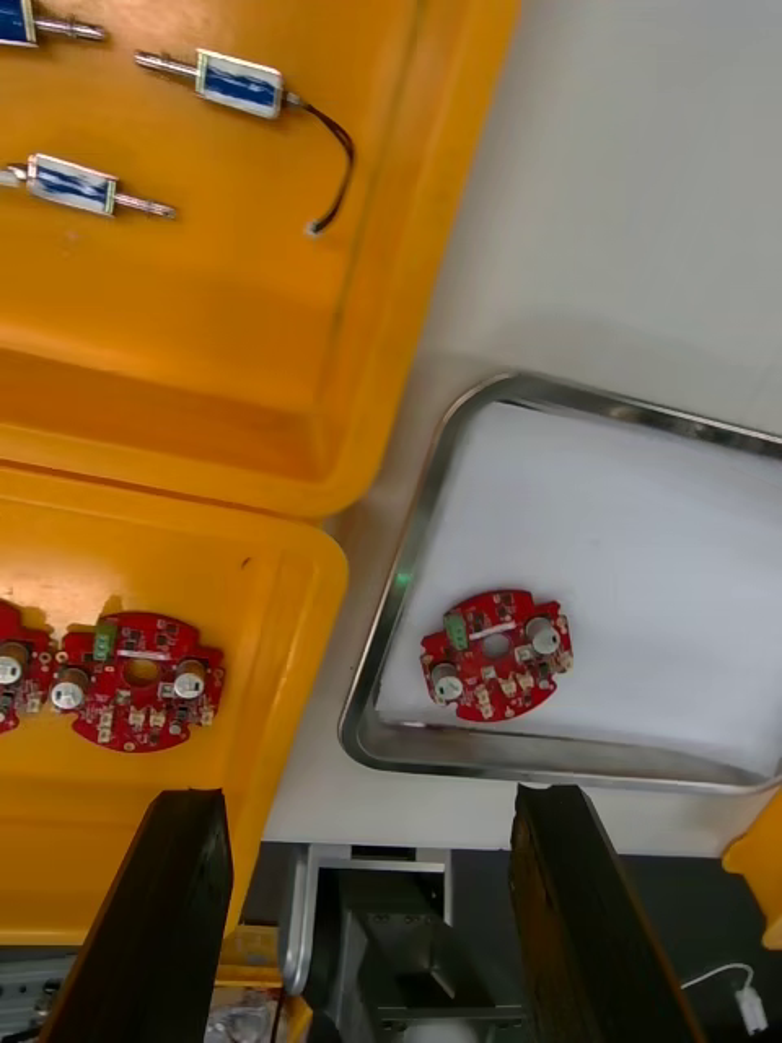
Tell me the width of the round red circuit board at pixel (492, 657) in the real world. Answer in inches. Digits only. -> 3.6
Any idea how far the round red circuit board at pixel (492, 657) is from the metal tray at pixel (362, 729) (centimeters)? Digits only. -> 9.0
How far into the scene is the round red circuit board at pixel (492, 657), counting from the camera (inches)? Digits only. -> 15.4
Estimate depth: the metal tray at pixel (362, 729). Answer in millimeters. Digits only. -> 385
